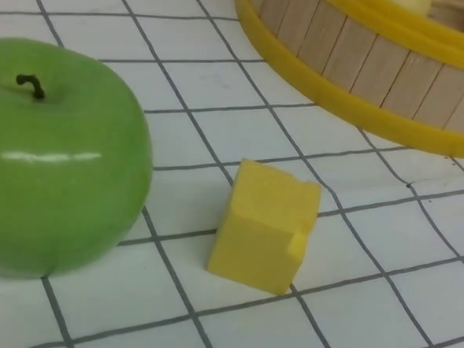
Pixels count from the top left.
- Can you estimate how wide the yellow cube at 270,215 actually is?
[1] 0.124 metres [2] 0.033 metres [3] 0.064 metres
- 2
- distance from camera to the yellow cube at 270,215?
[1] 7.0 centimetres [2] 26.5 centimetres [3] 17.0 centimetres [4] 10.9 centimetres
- 2
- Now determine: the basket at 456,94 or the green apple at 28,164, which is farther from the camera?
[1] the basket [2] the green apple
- 1
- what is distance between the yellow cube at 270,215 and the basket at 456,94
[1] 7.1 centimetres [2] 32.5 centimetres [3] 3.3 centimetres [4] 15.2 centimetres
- 4
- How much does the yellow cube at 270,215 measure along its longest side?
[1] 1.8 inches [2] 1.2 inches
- 1
